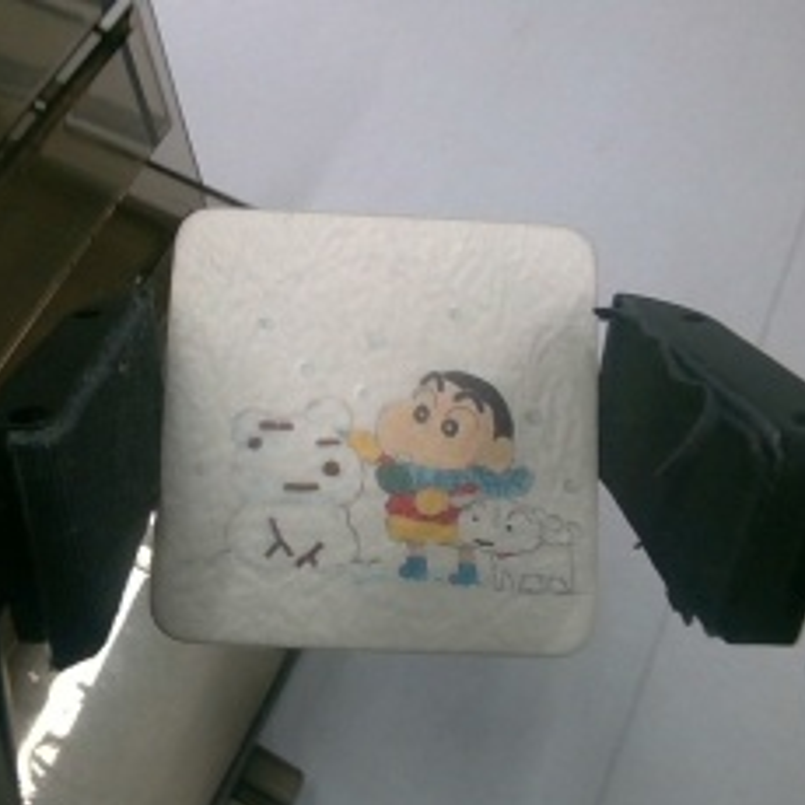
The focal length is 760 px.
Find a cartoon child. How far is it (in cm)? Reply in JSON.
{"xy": [439, 446], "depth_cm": 9.0}
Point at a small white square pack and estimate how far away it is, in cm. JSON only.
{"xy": [376, 505], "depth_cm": 8.9}
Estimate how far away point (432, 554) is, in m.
0.089
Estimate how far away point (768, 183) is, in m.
0.193
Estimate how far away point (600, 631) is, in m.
0.156
